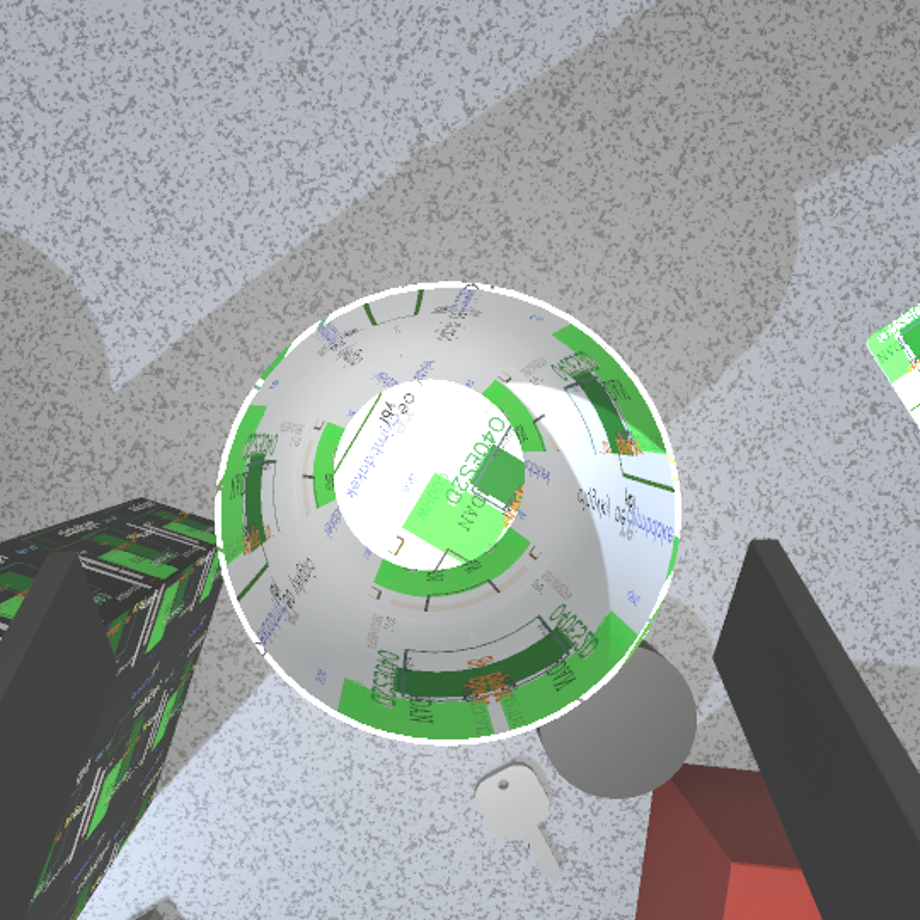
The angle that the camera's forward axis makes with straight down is 6°.
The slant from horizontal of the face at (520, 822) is 1°.
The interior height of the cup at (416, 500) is 4 inches.
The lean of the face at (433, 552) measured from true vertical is 90°.
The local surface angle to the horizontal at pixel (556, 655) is 88°.
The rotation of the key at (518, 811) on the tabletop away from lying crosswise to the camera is 62°.
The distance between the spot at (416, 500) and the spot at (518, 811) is 5 inches.
